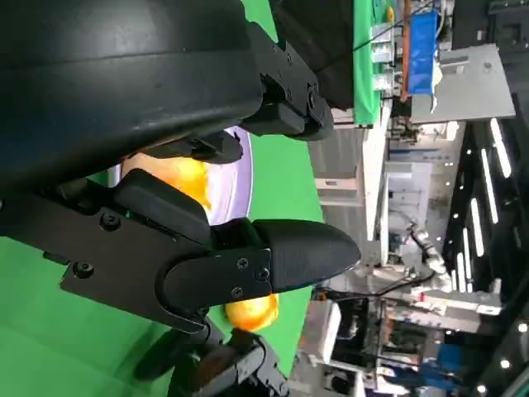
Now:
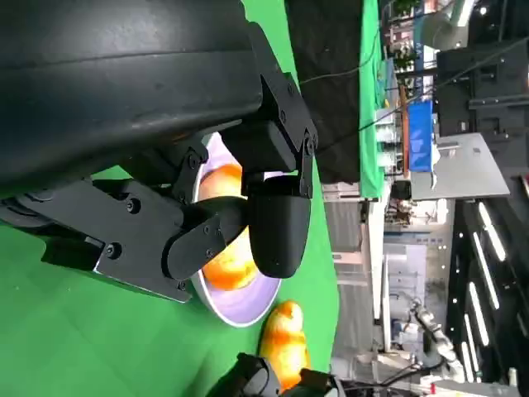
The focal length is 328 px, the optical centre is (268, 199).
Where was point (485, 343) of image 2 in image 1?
[480, 254]
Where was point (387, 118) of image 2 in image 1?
[384, 36]
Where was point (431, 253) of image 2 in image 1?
[436, 170]
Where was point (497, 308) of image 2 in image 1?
[495, 222]
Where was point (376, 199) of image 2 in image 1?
[371, 125]
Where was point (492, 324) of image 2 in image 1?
[488, 237]
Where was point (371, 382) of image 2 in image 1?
[366, 293]
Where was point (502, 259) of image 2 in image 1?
[507, 176]
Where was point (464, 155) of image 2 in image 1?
[473, 71]
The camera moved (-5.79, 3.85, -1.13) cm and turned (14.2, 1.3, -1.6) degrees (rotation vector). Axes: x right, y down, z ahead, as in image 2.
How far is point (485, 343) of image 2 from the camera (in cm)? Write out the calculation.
In image 1: (480, 254)
Lens distortion: small
Corrected for the turn = (480, 254) rotated by (-14.2, -1.3, 1.6) degrees = (483, 348)
Shift in y = 348 - 343 = 5 px, too small to triangulate
Estimated depth: about 478.1 cm
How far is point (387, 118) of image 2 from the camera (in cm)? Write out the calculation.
In image 1: (384, 36)
Lens distortion: small
Corrected for the turn = (384, 36) rotated by (-14.2, -1.3, 1.6) degrees = (370, 132)
Shift in x = 370 - 387 = -17 px
Pixels from centre = 370 - 268 = 102 px
Depth = (focal length * move right - pixels from centre * move ahead) / shift = (328 * (-5.79) - 102 * (-1.13)) / (-17) = (-1899.12 - (-115.26)) / (-17) = -1783.86 / (-17) = 104.9 cm
